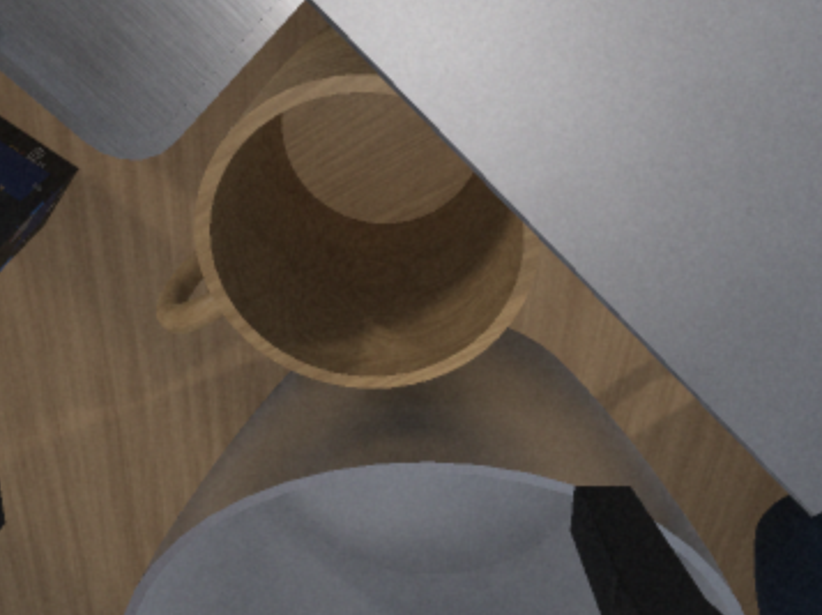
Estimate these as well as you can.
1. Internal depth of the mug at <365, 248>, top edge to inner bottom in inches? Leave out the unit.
4.1
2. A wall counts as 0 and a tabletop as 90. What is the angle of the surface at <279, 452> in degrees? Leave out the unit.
8
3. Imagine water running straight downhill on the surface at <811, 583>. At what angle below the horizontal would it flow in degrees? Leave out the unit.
84
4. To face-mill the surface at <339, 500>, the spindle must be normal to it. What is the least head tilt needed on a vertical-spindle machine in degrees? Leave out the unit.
0
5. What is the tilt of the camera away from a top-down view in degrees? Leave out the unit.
30
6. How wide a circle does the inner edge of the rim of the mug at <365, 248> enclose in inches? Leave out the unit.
3.5
